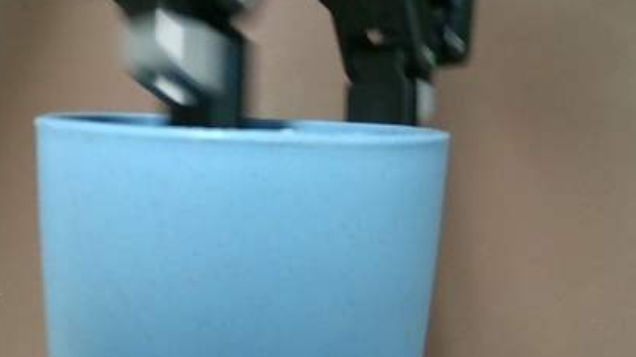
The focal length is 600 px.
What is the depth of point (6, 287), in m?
0.491
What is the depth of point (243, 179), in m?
0.084
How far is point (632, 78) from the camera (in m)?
0.624
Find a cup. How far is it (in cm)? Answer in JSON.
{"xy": [243, 314], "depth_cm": 8.8}
